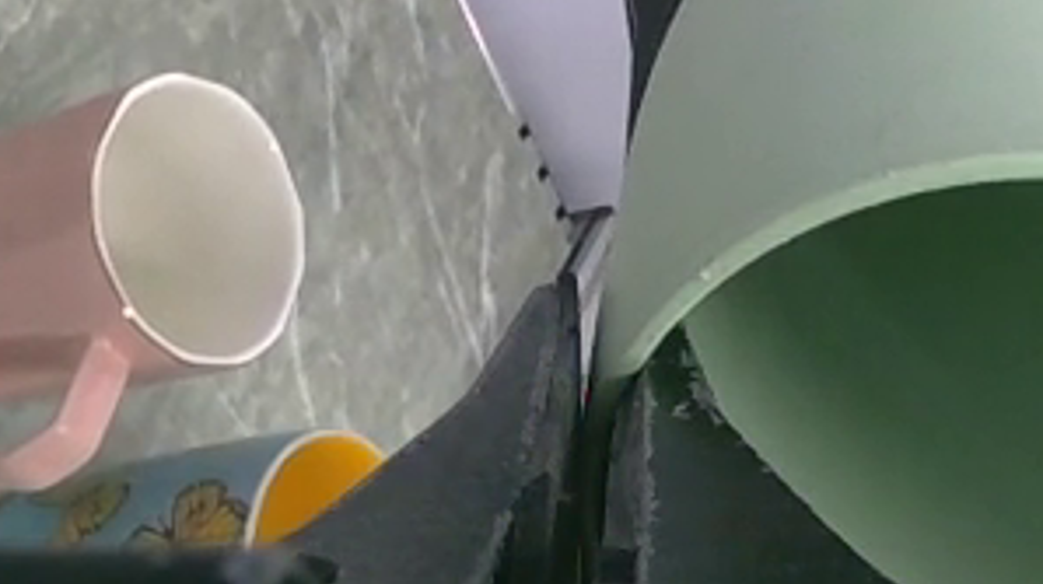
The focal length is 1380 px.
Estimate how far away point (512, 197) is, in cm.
78.9
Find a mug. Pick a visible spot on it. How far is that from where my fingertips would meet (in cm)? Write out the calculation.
Where the fingertips would meet: pixel (616, 322), depth: about 14.9 cm
Mug: pixel (96, 253), depth: about 33.9 cm
Ahead = object depth - fingertip depth = 33.9 - 14.9 = 19.0 cm
Right of the fingertips: about -13.7 cm
Down from the fingertips: about 0.6 cm
Straight-line distance = sqrt(ahead^2 + right^2 + down^2) = sqrt(19.0^2 + (-13.7)^2 + 0.6^2) = 23.4 cm
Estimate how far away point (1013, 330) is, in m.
0.173
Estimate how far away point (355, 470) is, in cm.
41.9
